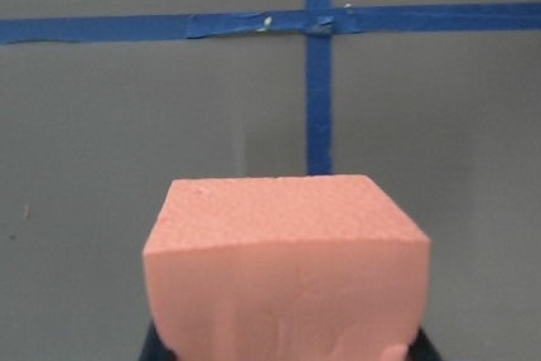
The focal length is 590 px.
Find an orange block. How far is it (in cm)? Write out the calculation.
Position in the image: (288, 283)
Edges: (149, 299), (424, 299)
Span in pixels = 424 - 149 = 275 px
True span ≈ 6.0 cm
Depth = focal length · true span / span in pixels = 590 · 6.0 / 275 = 12.9 cm
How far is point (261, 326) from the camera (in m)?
0.129
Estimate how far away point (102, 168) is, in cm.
23.2
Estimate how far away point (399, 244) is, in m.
0.126
